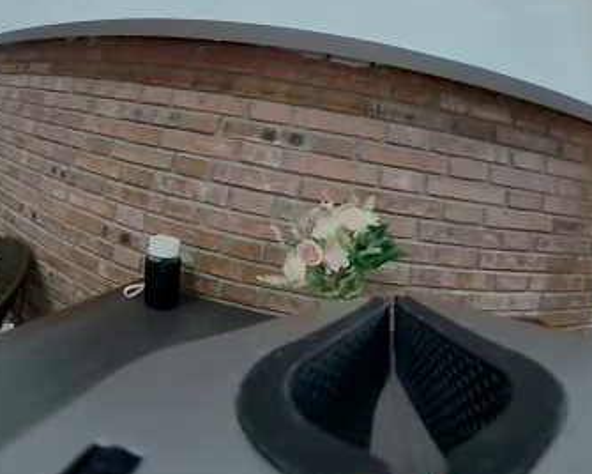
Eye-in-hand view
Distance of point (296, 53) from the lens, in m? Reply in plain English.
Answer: The range from the camera to point (296, 53) is 0.613 m.
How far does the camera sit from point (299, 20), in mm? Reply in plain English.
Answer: Point (299, 20) sits 472 mm from the camera.
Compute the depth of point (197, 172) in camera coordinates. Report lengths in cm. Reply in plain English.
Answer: The camera is separated from point (197, 172) by 71.9 cm.
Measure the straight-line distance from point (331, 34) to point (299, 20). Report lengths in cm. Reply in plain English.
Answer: Point (299, 20) lies at a distance from point (331, 34) of about 8.3 cm.
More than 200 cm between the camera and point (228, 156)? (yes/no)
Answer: no
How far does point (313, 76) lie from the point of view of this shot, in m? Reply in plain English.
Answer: The distance between the lens and point (313, 76) is 0.615 m.
